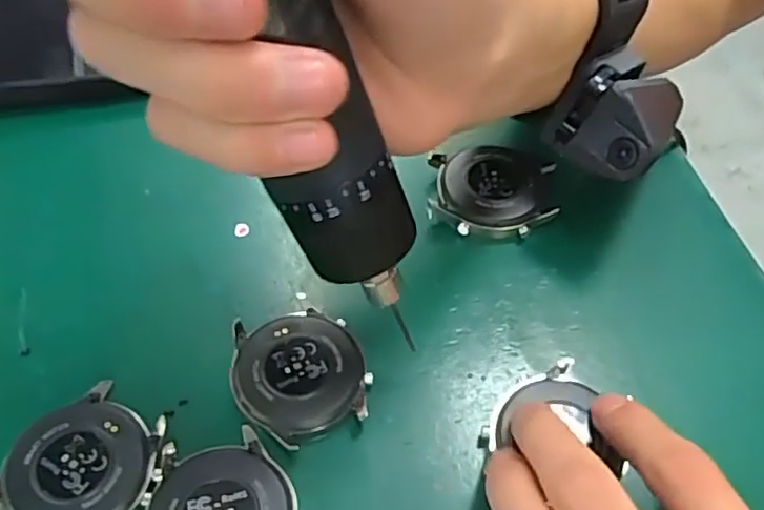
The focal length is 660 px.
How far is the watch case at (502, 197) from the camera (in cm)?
27.1
